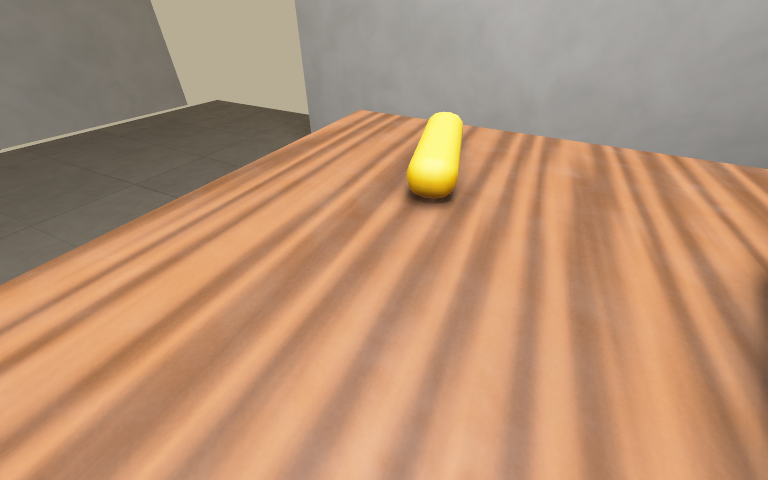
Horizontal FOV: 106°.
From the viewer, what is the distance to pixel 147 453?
0.424 ft

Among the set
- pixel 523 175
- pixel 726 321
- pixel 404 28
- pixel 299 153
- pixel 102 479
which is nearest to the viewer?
pixel 102 479

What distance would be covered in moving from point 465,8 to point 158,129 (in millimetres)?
3277

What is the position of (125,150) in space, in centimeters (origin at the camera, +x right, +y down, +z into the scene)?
(-238.4, -82.5, 269.0)

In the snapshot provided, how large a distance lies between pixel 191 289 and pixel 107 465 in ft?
0.336

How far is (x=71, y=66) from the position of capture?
114.11 inches

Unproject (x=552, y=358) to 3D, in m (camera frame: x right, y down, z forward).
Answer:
(0.099, 0.069, 0.171)

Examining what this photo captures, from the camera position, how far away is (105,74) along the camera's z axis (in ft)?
10.325

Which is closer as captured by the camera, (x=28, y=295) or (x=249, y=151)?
(x=28, y=295)

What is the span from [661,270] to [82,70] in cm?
463.6

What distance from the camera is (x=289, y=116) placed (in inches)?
145.52

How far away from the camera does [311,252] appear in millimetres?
240

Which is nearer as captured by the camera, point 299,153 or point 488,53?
point 299,153

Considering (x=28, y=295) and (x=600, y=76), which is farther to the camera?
(x=600, y=76)

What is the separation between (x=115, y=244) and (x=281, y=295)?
0.160 m

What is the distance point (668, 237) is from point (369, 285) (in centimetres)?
28.3

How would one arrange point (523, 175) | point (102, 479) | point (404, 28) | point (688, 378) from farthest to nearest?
point (404, 28), point (523, 175), point (688, 378), point (102, 479)

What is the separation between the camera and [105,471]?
0.406ft

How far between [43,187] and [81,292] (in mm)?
2986

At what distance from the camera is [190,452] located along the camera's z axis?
130 mm

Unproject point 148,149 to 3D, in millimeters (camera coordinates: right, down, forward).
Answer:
(-2199, -845, 2723)

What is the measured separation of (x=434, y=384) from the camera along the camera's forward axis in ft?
0.514

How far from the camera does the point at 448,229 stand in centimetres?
27.1
